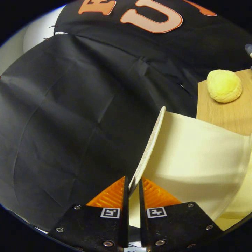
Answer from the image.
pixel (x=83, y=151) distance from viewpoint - 542 mm
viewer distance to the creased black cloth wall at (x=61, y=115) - 526 mm
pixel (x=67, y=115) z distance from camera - 537 mm
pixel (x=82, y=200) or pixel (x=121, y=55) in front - pixel (x=82, y=200)
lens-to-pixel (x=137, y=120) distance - 698 mm
